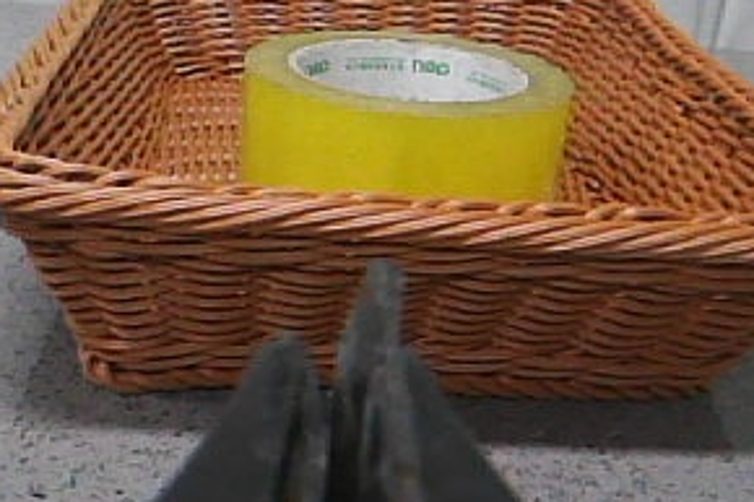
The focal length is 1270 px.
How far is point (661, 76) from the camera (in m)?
0.481
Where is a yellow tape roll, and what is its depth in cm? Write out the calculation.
Pixel: (360, 113)
Edges: (245, 102), (564, 125)
Apparent size = √((564 - 245)² + (125 - 102)²) = 320 px
True size ≈ 10.3 cm
Distance from the camera = focal length × true size / apparent size = 1270 × 10.3 / 320 = 40.9 cm
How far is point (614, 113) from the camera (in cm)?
50.4
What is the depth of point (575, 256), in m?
0.298
